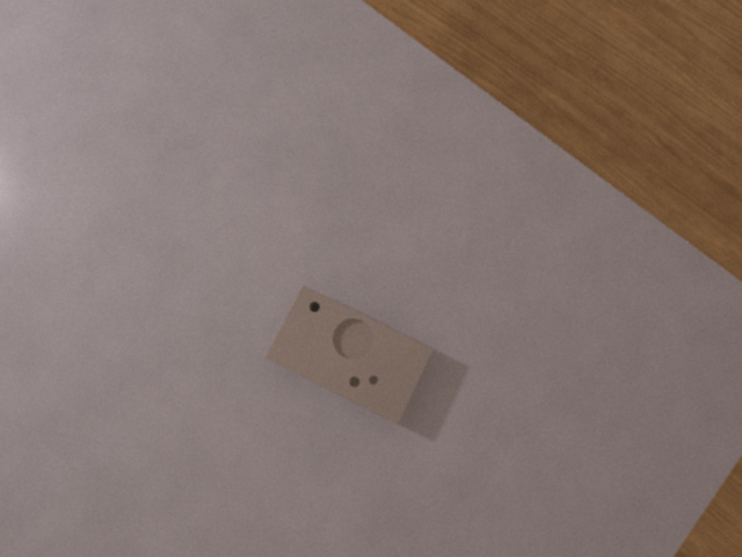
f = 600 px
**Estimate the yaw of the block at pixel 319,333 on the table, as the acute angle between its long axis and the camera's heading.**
68 deg

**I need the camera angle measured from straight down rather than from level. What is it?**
9 deg

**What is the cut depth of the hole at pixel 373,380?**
0.4 cm

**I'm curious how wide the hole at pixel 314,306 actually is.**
1.0 cm

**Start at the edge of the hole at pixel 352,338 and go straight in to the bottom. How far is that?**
0.5 cm

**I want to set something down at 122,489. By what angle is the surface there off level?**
0 deg

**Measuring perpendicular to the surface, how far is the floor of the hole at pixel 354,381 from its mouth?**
0.6 cm

